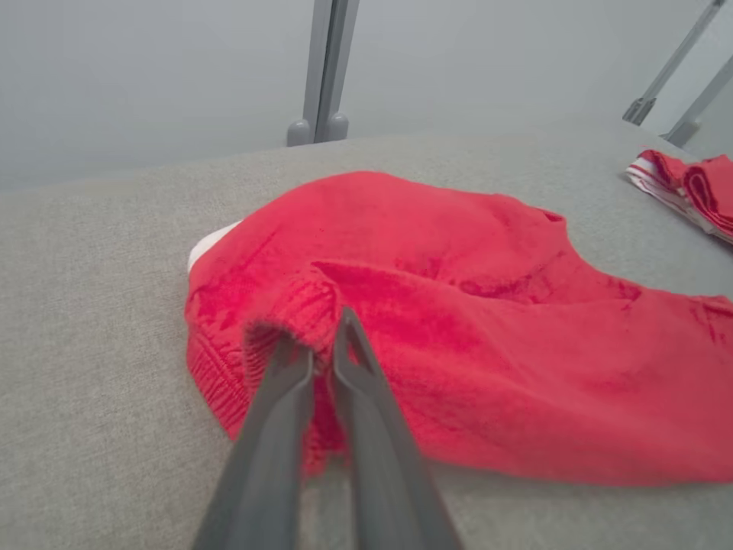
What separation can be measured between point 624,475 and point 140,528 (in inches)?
7.75

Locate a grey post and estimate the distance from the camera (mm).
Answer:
(324,68), 588 mm

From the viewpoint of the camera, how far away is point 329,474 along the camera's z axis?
5.70 inches

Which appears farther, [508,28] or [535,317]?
[508,28]

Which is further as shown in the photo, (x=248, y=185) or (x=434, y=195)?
(x=248, y=185)

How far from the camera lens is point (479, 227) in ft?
0.750

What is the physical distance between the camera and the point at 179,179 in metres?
0.261

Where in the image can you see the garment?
(489, 328)

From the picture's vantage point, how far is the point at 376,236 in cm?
20.1

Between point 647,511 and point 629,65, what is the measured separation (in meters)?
1.094

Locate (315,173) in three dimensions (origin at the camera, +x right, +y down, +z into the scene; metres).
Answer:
(-0.040, -0.080, 0.296)

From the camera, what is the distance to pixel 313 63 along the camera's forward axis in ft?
1.819

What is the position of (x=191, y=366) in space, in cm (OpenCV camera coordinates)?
(-7.8, 4.1, 15.9)

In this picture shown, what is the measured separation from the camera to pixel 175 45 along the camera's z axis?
0.434 metres

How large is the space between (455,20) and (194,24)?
0.413 metres

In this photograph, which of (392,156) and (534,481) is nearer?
(534,481)

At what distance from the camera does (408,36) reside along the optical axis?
1.994 ft

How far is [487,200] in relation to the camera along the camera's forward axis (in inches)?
9.77

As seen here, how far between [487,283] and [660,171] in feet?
0.968
